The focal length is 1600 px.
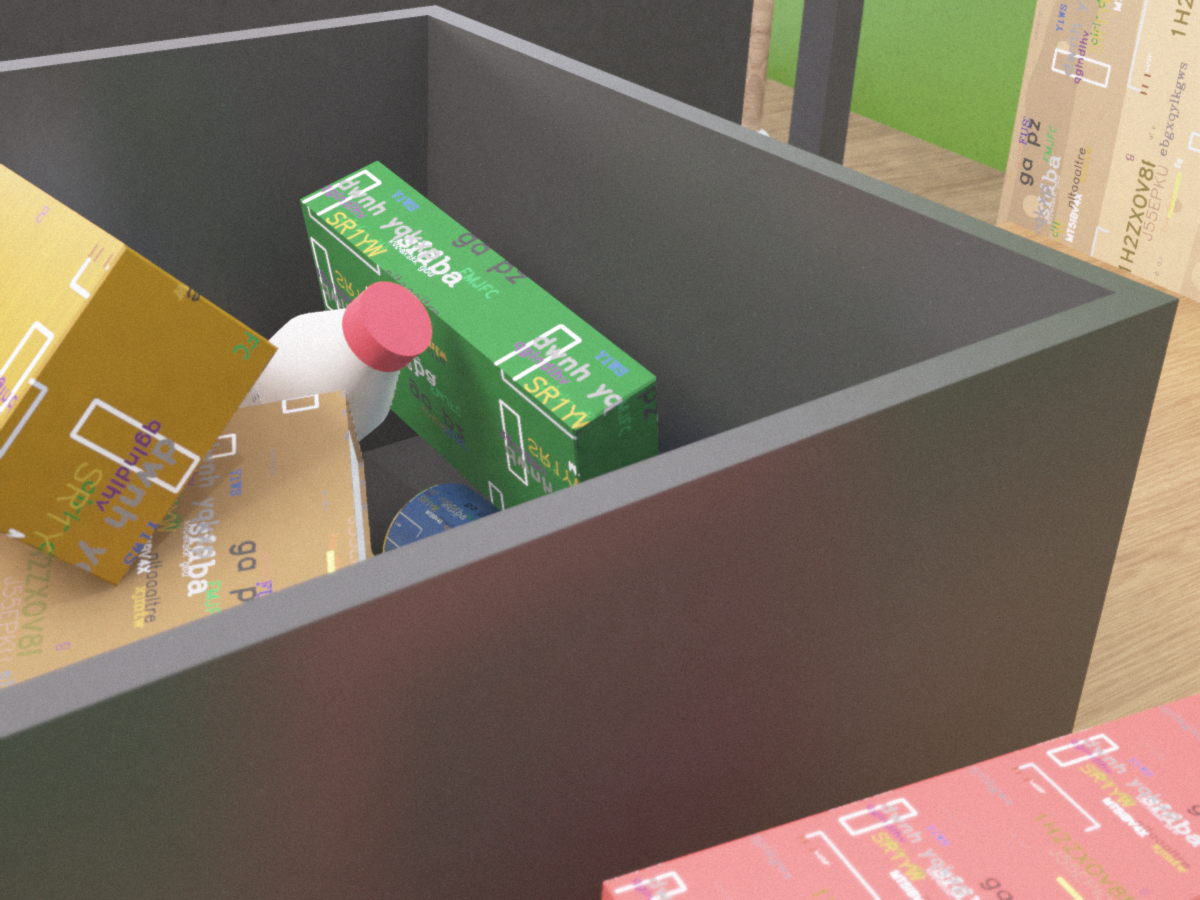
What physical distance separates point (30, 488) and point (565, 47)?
2.936 feet

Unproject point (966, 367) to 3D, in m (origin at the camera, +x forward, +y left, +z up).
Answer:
(0.430, -0.099, 0.022)

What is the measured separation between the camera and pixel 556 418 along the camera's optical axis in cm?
56.2

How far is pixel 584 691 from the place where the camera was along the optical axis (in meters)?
0.38

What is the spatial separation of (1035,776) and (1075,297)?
17.8 centimetres

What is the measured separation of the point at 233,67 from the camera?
680mm

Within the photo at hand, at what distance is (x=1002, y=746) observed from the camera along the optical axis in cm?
53.0

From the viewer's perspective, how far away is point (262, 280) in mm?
733

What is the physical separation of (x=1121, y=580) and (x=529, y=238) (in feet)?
1.05

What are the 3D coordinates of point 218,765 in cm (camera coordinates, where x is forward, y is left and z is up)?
(31.2, 7.4, -6.1)

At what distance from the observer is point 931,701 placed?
1.594ft

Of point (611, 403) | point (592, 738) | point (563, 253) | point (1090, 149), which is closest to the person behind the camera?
point (592, 738)

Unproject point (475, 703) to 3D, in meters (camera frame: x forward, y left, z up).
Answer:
(0.353, 0.027, -0.056)

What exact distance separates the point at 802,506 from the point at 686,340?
10.02 inches

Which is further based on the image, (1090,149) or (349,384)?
(1090,149)

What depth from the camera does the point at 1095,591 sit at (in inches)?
20.73

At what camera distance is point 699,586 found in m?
0.39

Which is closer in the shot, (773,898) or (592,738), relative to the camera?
(773,898)

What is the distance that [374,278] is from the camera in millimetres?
633

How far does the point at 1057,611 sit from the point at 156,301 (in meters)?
0.30

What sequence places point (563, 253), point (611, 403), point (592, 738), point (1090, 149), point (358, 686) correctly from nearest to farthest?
point (358, 686), point (592, 738), point (611, 403), point (563, 253), point (1090, 149)

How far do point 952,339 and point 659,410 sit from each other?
0.548ft
